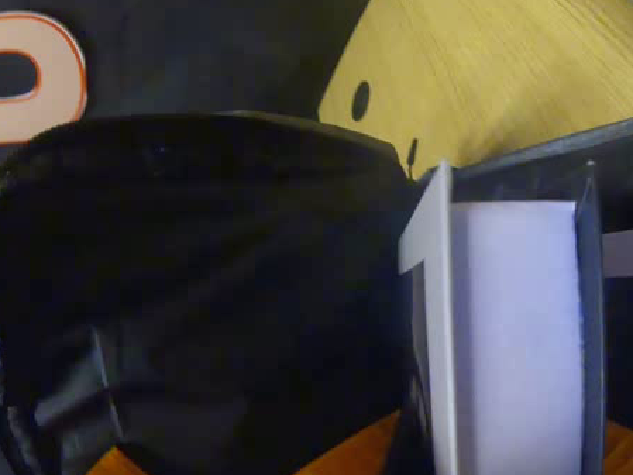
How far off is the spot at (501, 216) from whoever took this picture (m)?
0.092 metres from the camera.
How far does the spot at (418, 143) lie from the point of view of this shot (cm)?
Looks like 38.8 centimetres.
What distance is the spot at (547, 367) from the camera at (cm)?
Looks like 8.4 centimetres.
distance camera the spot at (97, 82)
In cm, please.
Maybe 53.9 centimetres.
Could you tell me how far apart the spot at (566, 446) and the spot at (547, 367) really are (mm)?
Around 23 millimetres.
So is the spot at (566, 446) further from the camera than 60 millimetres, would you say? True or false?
true
